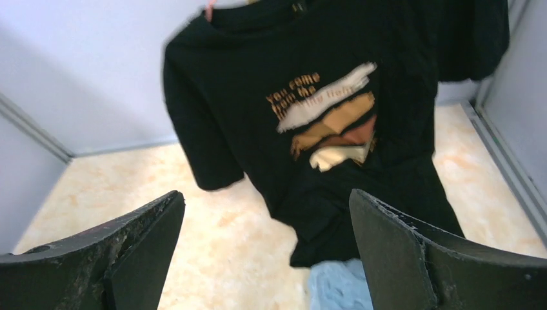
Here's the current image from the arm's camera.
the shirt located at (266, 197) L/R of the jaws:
Left.
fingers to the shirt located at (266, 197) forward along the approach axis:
20.8 cm.
